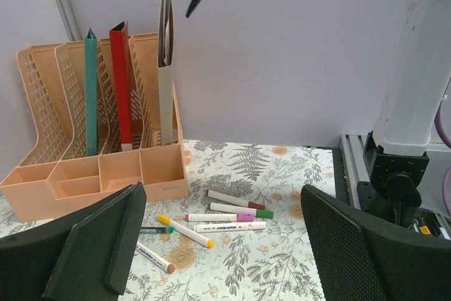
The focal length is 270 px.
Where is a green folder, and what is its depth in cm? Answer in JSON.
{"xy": [89, 41], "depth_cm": 45.5}
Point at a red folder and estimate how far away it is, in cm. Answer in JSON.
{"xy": [119, 31], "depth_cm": 45.1}
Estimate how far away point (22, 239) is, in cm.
7.1
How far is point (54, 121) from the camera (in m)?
0.695
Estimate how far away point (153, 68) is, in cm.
71.5
